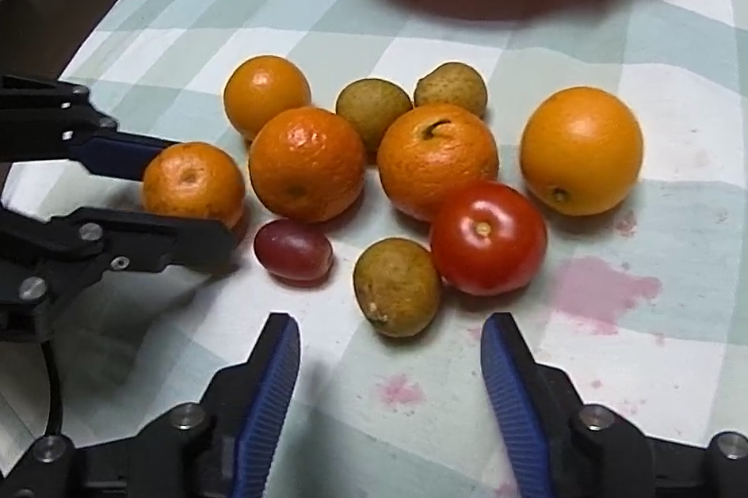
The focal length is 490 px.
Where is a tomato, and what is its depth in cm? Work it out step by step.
Position in the image: (488, 237)
Edge pixels: (437, 214), (539, 266)
Span in the image = sqrt((539 - 437)^2 + (266 - 214)^2) = 114 px
True span: about 3.0 cm
Distance from the camera = focal length * true span / span in the image = 490 * 3.0 / 114 = 12.9 cm
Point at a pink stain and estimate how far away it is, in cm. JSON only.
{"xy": [598, 294], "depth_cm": 12.9}
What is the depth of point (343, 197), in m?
0.15
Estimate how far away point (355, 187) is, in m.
0.16
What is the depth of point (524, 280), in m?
0.12
